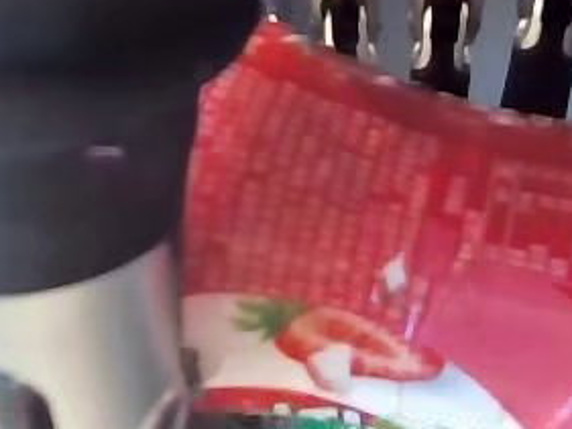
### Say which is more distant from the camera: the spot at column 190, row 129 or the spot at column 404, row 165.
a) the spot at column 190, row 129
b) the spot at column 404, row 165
b

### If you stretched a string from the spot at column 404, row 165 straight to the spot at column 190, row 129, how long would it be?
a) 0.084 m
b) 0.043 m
b

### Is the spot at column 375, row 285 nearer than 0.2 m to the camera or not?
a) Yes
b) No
a

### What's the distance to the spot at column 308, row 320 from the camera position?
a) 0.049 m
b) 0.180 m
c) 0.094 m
c

